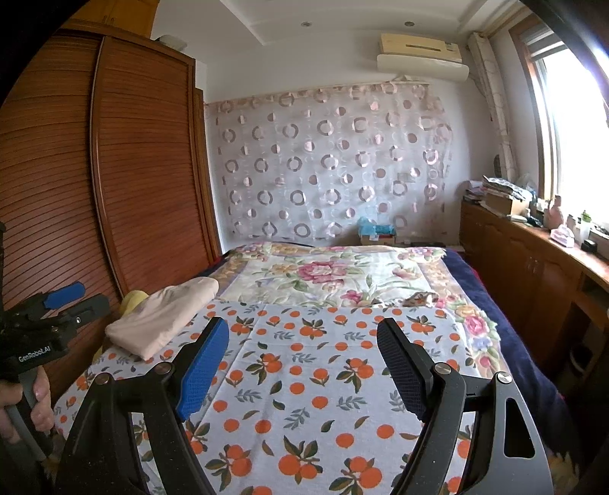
Taking depth into account, what's the distance between the brown louvred wardrobe at (133, 171) and the small patterned garment at (420, 299)? I need it in cm. Answer in a sentence. A string stretched from the brown louvred wardrobe at (133, 171) to the small patterned garment at (420, 299) would measure 126.0 centimeters.
Tell me: the orange-print cloth at (305, 380) or the spot at pixel (399, 173), which is nearer the camera? Answer in a sentence. Of the orange-print cloth at (305, 380) and the spot at pixel (399, 173), the shallower in depth is the orange-print cloth at (305, 380).
Which is the more faraway one, the small patterned garment at (420, 299) or the folded beige garment at (164, 315)? Answer in a sentence. As for the small patterned garment at (420, 299) and the folded beige garment at (164, 315), the farther away is the small patterned garment.
depth check: the spot at pixel (247, 167) beyond the brown louvred wardrobe at (133, 171)? Yep.
The spot at pixel (367, 155) and the spot at pixel (158, 269): which of them is farther from the lens? Answer in a sentence. Between the spot at pixel (158, 269) and the spot at pixel (367, 155), the one that lies farther from the camera is the spot at pixel (367, 155).
